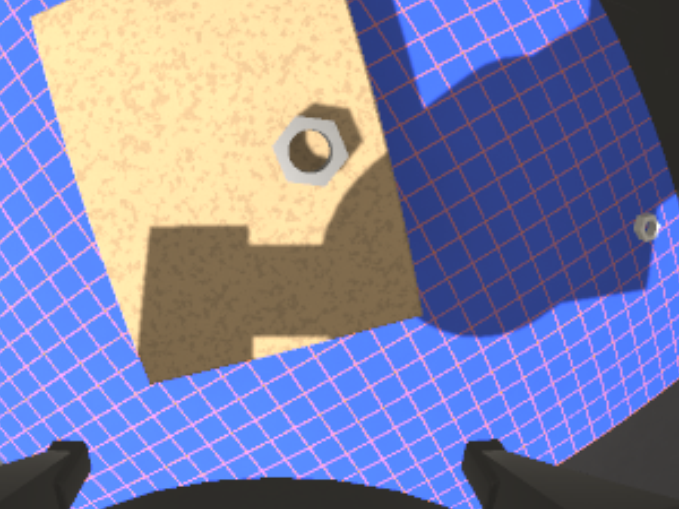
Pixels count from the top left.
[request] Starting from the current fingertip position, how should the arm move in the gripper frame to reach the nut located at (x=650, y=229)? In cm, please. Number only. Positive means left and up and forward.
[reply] [-14.8, 5.6, 5.6]
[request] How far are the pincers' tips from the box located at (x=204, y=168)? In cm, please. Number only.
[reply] 7.7
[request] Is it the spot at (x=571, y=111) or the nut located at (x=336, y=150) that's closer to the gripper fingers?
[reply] nut located at (x=336, y=150)
